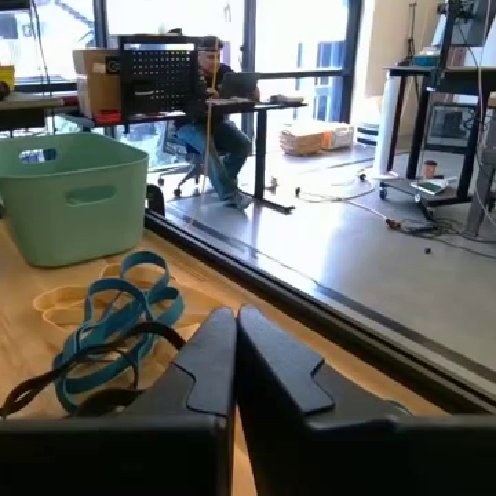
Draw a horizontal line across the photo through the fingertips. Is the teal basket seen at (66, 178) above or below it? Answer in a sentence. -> The teal basket seen at (66, 178) appears above the fingertips in the photo.
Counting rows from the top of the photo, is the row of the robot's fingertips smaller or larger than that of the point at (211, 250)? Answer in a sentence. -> The row number is larger for the robot's fingertips.
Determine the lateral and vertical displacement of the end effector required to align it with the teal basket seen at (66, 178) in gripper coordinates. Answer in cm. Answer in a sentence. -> The alignment correction needed for the teal basket seen at (66, 178) in gripper coordinates is 15.2 centimetres left and 4.3 centimetres down.
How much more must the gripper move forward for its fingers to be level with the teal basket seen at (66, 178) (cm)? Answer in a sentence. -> Projected onto the approach axis, the distance from the fingertips to the teal basket seen at (66, 178) comes to 38.3 centimetres.
